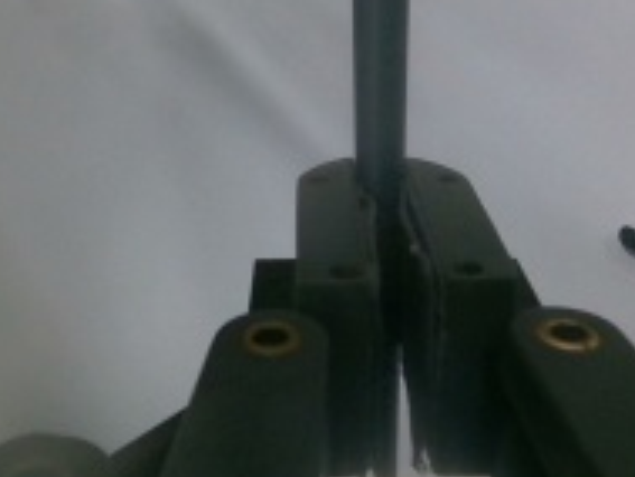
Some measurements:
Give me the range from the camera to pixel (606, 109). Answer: 0.221 meters
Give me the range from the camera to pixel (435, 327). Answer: 0.078 meters
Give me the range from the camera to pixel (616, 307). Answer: 0.190 meters
